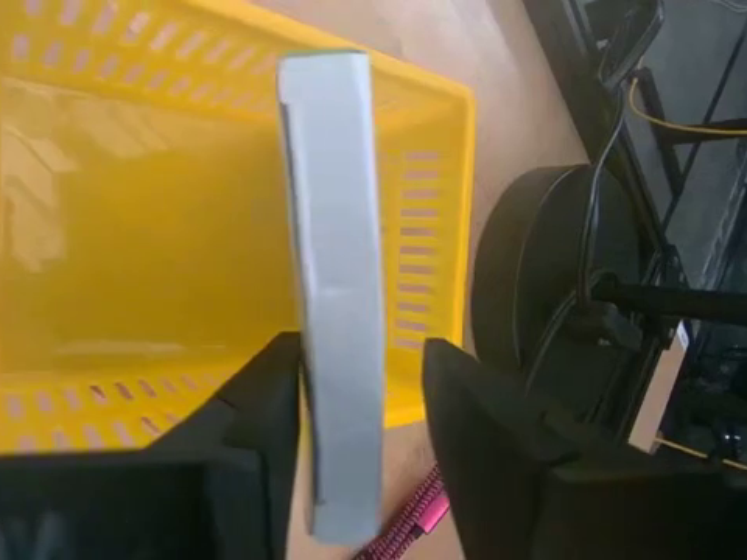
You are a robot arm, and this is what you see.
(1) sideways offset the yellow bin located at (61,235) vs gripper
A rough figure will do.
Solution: It's 3 inches left.
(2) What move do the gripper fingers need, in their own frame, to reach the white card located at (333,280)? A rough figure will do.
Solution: 0 inches left, 1 inch up and 1 inch back from the fingertips.
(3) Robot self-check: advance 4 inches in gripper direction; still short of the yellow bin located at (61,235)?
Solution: No.
